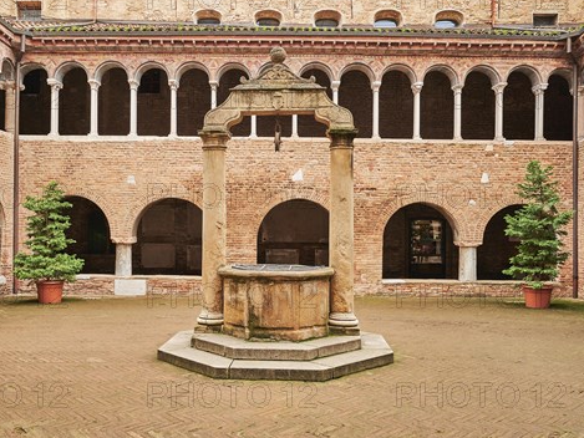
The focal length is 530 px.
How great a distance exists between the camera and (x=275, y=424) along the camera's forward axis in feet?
18.5

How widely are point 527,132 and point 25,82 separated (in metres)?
19.1

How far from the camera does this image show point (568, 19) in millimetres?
22801

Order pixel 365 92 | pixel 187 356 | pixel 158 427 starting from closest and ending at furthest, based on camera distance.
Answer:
1. pixel 158 427
2. pixel 187 356
3. pixel 365 92

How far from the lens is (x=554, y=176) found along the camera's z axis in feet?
57.1

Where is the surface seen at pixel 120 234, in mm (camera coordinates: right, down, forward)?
(-5467, 495, 16708)

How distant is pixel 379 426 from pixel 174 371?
3263 mm

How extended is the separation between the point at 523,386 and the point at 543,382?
0.40m

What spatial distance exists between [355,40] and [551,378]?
40.4 feet

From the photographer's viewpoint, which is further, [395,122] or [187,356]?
[395,122]

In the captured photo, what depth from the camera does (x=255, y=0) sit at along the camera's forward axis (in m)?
22.5

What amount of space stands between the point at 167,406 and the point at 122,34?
13756 millimetres

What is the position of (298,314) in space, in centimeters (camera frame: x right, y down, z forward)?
(9, 144, 805)

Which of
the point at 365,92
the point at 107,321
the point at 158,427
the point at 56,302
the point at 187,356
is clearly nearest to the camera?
the point at 158,427

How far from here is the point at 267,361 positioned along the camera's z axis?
7608mm

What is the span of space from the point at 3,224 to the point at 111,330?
25.8 ft

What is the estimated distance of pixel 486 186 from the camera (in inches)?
677

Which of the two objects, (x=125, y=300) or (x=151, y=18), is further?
(x=151, y=18)

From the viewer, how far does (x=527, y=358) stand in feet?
29.2

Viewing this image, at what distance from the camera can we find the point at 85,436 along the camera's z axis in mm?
5212

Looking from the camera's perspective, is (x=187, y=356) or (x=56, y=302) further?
(x=56, y=302)

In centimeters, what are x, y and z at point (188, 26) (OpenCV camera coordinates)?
(-330, -613, 1698)

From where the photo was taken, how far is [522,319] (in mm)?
13132
